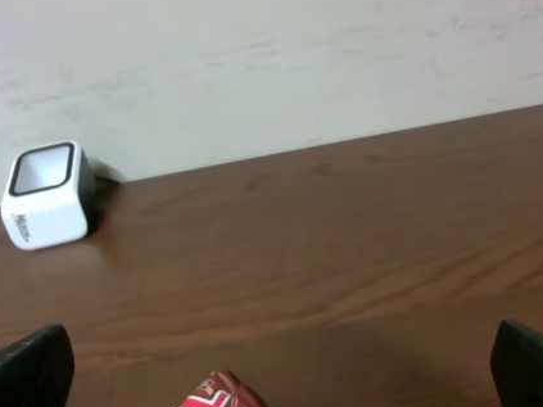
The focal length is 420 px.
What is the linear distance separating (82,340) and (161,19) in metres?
0.39

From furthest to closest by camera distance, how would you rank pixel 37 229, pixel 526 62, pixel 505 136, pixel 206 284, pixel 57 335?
pixel 526 62 → pixel 505 136 → pixel 37 229 → pixel 206 284 → pixel 57 335

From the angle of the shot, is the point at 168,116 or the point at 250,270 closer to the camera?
the point at 250,270

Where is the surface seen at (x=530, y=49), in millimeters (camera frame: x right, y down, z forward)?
(369, -219, 586)

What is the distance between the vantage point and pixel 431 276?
341 mm

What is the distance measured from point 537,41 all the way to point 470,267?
0.42 metres

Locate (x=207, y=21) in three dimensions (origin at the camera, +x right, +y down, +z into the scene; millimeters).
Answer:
(-81, -231, 532)

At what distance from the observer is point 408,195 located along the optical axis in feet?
1.50

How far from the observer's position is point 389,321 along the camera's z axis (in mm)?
308

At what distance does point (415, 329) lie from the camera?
296mm

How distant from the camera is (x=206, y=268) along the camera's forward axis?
405 mm

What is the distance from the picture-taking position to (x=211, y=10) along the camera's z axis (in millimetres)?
527

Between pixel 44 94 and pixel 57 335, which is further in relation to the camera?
pixel 44 94

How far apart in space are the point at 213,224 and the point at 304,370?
0.23 meters

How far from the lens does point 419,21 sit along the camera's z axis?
55.5 centimetres

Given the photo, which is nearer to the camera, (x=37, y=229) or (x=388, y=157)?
(x=37, y=229)

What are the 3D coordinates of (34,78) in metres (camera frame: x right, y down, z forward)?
(-0.309, -0.162, 0.546)

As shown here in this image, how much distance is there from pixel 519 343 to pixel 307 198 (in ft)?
1.33

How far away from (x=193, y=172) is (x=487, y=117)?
1.444ft

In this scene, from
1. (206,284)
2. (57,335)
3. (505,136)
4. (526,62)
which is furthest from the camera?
(526,62)

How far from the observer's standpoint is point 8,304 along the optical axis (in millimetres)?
409

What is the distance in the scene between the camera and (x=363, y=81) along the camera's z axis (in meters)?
0.59

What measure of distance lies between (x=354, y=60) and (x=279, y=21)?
0.382 ft
